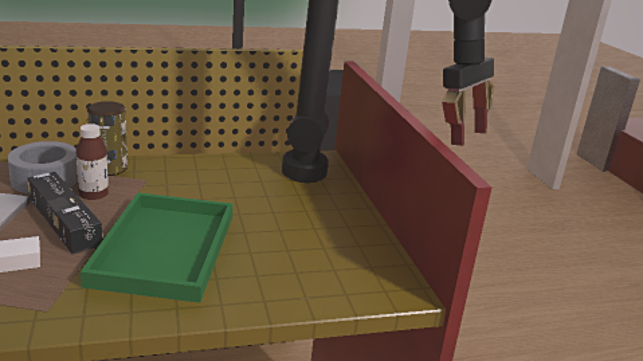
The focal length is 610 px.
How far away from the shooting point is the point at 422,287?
0.88 m

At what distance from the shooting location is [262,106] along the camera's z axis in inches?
57.02

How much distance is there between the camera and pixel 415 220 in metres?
0.92

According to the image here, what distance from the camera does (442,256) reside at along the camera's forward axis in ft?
2.78

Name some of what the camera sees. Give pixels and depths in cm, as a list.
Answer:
- box (65, 212): 88.7 cm
- block (7, 255): 80.7 cm

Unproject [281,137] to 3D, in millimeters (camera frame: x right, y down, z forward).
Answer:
(-99, -107, 1499)

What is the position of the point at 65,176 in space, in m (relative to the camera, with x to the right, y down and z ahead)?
(-0.434, -0.007, 1.016)

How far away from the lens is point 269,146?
59.15 inches

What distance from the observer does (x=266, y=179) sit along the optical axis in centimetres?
113.5

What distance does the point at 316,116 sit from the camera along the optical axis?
1.09 metres

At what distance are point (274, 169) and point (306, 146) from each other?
3.95 inches

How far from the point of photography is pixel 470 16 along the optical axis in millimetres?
989
